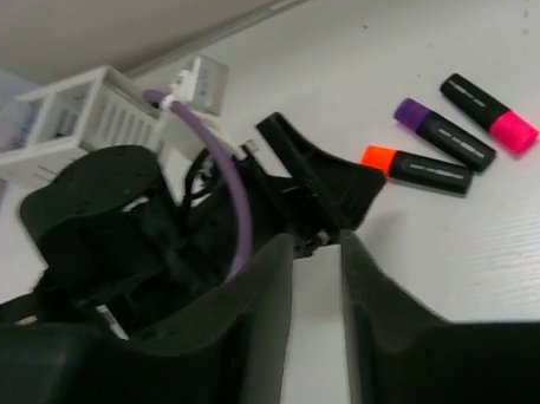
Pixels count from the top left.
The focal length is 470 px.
(1) Does the TCP fall short of the pink highlighter after 80 millimeters along its heading? (Y/N)
Solution: Y
(2) How should I move, left or right, to get my gripper in line with the pink highlighter?
Solution: In this image, the pink highlighter sits on the gripper's right.
